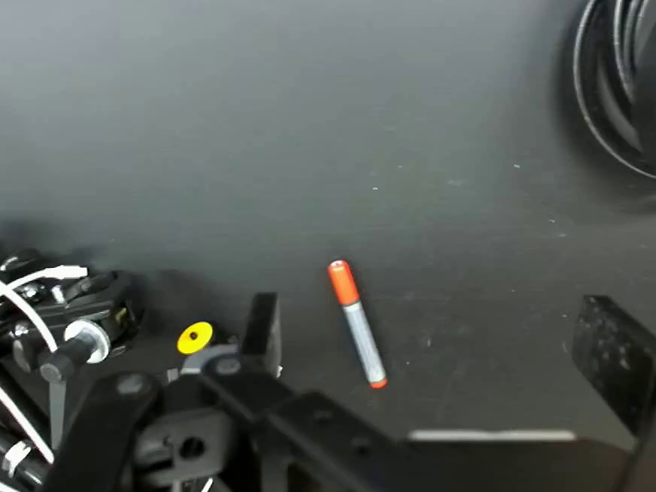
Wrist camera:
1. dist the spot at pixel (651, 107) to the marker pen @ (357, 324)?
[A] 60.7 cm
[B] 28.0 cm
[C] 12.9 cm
B
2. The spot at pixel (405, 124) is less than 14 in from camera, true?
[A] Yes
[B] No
B
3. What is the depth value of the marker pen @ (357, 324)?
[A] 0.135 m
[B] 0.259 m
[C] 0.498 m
C
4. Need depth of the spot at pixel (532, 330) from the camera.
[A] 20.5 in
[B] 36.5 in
A
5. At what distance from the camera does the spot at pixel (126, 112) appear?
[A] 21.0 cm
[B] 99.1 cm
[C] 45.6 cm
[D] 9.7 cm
C
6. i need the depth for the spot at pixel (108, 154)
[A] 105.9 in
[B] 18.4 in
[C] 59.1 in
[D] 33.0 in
B
